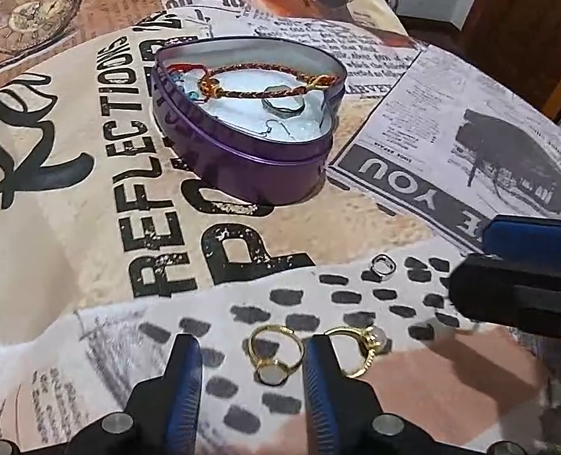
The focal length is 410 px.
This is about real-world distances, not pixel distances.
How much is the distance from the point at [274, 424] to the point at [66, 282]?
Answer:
about 0.086 m
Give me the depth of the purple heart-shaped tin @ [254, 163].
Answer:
about 0.163 m
